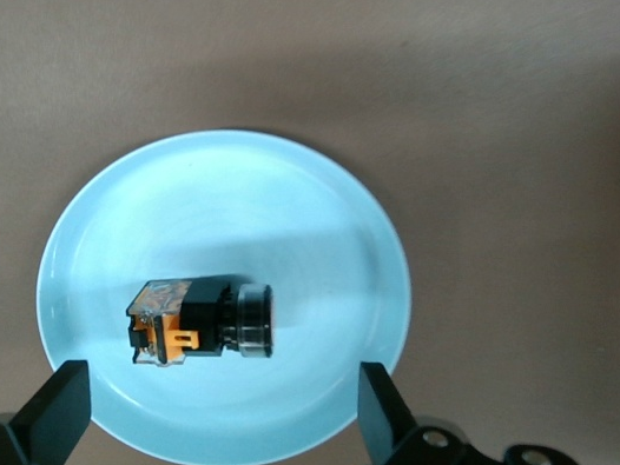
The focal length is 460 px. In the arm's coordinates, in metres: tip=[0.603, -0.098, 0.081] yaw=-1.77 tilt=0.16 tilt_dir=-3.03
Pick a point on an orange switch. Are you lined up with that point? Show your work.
Orange switch: pixel (202, 321)
Where the gripper would land: (224, 324)
Gap right in the picture: about -0.010 m
Gap up in the picture: about 0.003 m
Picture right, in the arm's axes = (cos(yaw), sin(yaw)) = (cos(-1.77), sin(-1.77)) = (-0.198, -0.980)
Picture up, in the arm's axes = (-sin(yaw), cos(yaw)) = (0.980, -0.198)
Move = gap right * picture right + gap up * picture up = -0.010 * (-0.198, -0.980) + 0.003 * (0.980, -0.198) = (0.005, 0.009) m
Target = tip + move = (0.603, -0.098) + (0.005, 0.009) = (0.608, -0.089) m
Distance to move = sqrt(0.005^2 + 0.009^2) = 0.010 m
Lined up (within 0.02 m)? 0.010 < 0.02, so yes
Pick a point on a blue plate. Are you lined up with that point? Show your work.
Blue plate: pixel (225, 186)
Where the gripper would land: (224, 324)
Gap right in the picture: about 0.002 m
Gap up in the picture: about 0.060 m
Picture right, in the arm's axes = (cos(yaw), sin(yaw)) = (cos(-1.77), sin(-1.77)) = (-0.198, -0.980)
Picture up, in the arm's axes = (-sin(yaw), cos(yaw)) = (0.980, -0.198)
Move = gap right * picture right + gap up * picture up = 0.002 * (-0.198, -0.980) + 0.060 * (0.980, -0.198) = (0.058, -0.014) m
Target = tip + move = (0.603, -0.098) + (0.058, -0.014) = (0.661, -0.112) m
Distance to move = sqrt(0.058^2 + (-0.014)^2) = 0.060 m
Lined up (within 0.02 m)? 0.060 >= 0.02, so no
